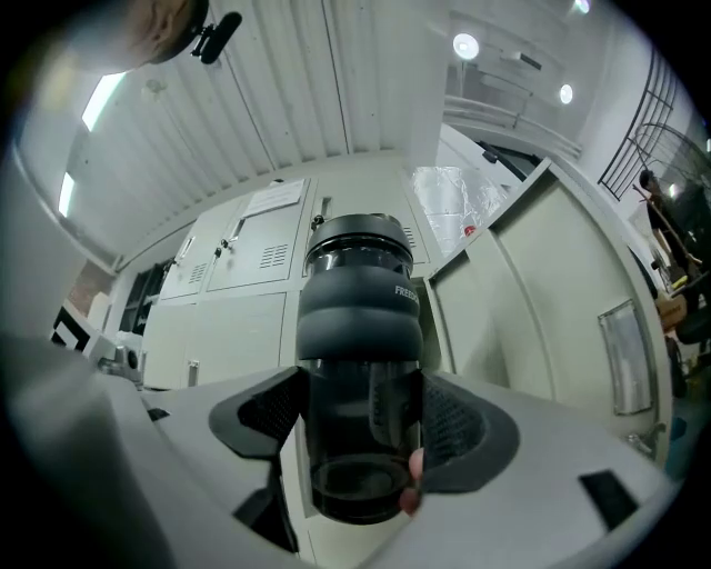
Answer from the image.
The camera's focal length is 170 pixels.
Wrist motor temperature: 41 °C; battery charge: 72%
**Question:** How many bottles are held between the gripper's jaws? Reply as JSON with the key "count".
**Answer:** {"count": 1}

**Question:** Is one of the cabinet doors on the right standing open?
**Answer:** Yes, it's open.

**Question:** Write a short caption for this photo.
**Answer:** Gripper holding a drink container near lockers

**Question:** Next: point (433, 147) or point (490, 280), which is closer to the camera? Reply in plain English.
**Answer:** Looks like point (490, 280).

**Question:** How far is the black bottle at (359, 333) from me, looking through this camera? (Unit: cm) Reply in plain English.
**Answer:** Its depth is about 8.9 centimetres.

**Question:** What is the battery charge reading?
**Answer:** 72%

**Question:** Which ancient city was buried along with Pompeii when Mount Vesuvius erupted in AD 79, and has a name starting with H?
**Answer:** Herculaneum

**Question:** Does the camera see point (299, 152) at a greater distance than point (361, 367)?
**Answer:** Yes.

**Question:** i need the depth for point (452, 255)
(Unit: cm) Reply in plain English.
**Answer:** Roughly 24.1 centimetres from the viewpoint.

